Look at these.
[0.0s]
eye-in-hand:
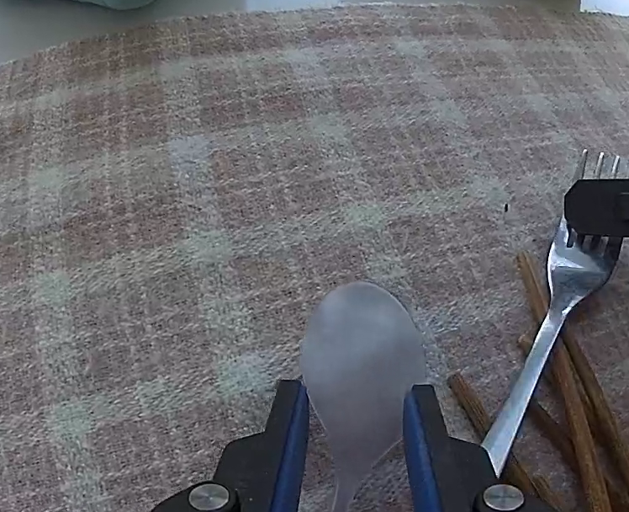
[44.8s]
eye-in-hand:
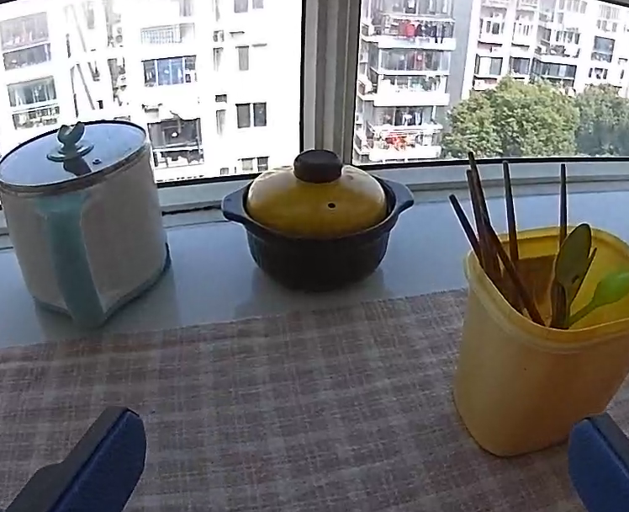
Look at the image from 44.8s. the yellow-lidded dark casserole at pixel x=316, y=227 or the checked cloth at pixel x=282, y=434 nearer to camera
the checked cloth
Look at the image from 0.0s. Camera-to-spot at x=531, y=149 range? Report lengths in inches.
7.4 inches
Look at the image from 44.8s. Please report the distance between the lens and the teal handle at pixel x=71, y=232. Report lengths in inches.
16.0 inches
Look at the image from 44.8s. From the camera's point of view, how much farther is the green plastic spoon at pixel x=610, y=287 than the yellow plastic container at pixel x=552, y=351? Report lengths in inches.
3.0 inches
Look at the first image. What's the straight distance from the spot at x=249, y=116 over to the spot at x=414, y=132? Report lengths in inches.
2.3 inches
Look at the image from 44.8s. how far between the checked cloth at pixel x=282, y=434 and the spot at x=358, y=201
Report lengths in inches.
9.4 inches
